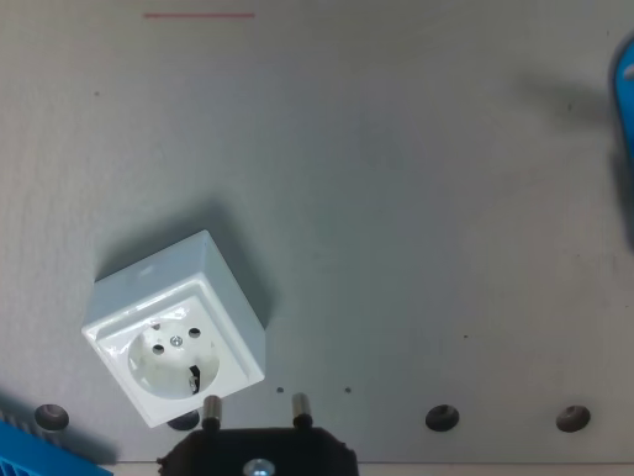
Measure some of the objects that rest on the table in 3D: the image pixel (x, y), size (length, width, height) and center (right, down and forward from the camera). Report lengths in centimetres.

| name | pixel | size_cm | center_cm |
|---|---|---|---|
| white power socket | [174, 327] | [6.0, 6.0, 5.0] | [-6.2, 3.8, 33.1] |

